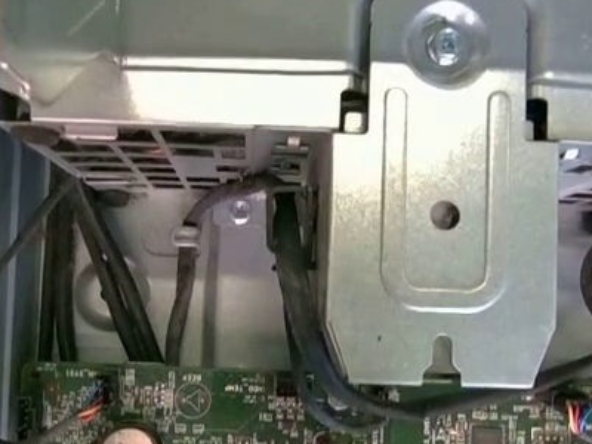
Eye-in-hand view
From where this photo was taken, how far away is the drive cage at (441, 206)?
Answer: Roughly 5.0 inches from the viewpoint.
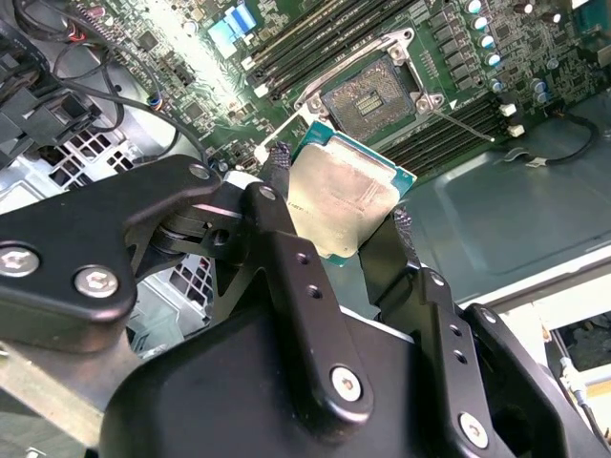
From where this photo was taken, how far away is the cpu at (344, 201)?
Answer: Roughly 5.6 inches from the viewpoint.
